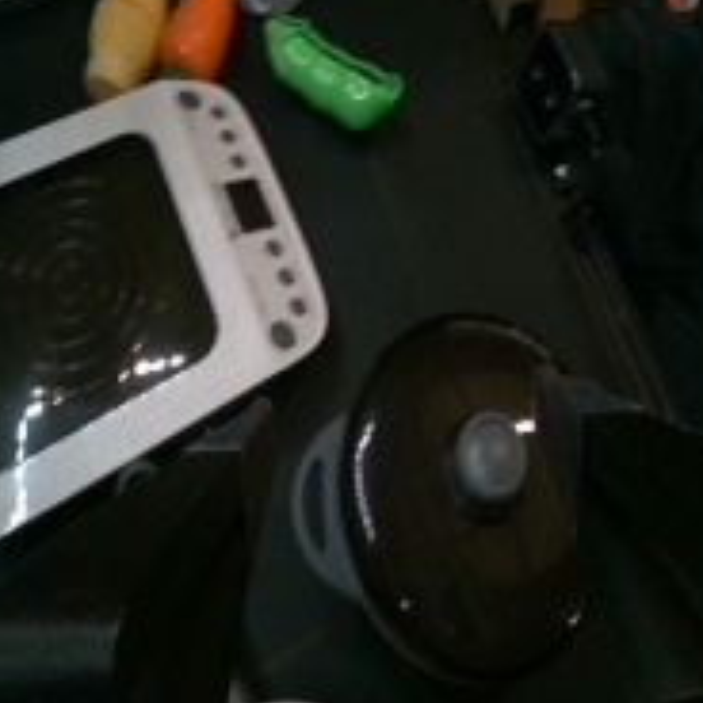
<question>Please report the distance between the lens and pixel (357, 651). Use inches. Answer in JSON.</question>
<answer>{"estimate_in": 10.7}</answer>
<question>Please report the distance between the lens and pixel (521, 173). Use inches. Answer in JSON.</question>
<answer>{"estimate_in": 14.0}</answer>
<question>Please report the distance between the lens and pixel (468, 284). Use inches. Answer in JSON.</question>
<answer>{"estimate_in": 13.1}</answer>
<question>Please report the distance between the lens and pixel (55, 74). Use inches. Answer in JSON.</question>
<answer>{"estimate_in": 13.8}</answer>
